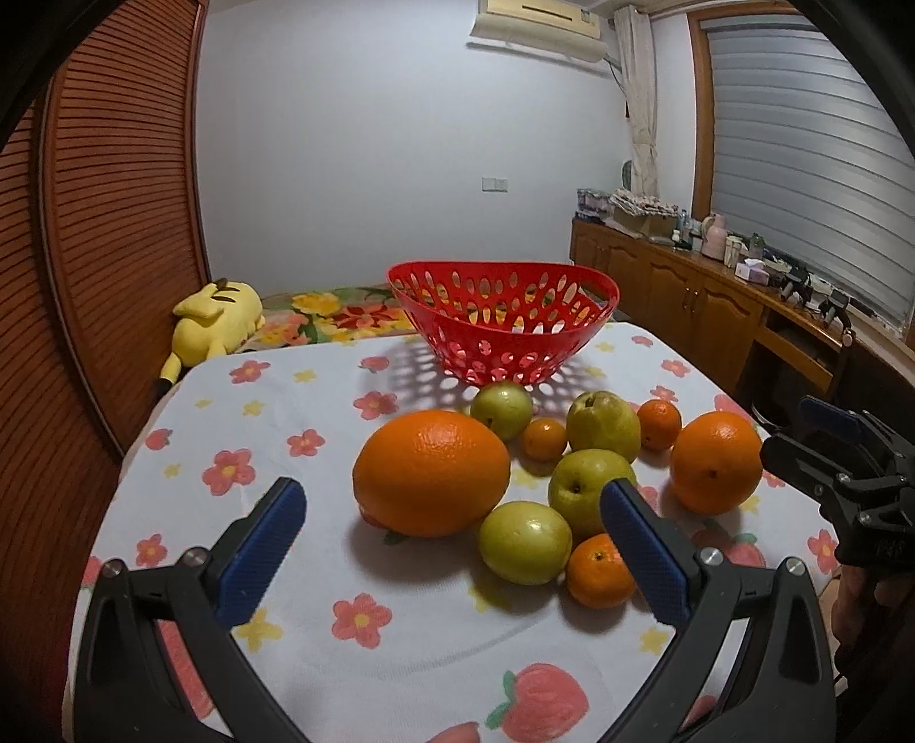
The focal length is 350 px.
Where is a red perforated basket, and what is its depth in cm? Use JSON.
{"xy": [535, 305], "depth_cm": 45.2}
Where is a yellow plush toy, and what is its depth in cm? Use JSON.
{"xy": [223, 313], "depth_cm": 85.5}
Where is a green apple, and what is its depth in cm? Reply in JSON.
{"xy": [522, 540], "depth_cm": 16.6}
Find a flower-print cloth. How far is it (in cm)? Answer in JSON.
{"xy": [376, 635], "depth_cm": 15.3}
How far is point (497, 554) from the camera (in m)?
0.168
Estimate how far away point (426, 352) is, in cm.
42.5
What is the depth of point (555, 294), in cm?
44.4
